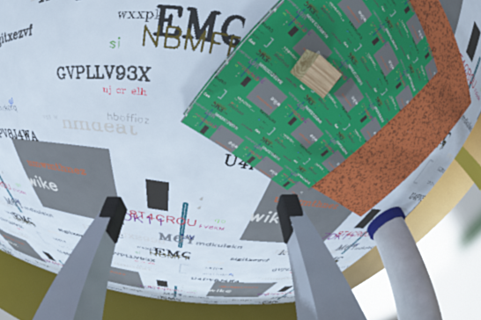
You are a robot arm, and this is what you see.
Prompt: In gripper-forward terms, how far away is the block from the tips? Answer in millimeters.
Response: 72 millimetres

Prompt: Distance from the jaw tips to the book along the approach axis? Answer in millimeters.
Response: 96 millimetres

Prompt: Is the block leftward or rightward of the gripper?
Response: Right

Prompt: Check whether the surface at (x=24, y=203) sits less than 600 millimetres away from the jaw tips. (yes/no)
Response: Yes

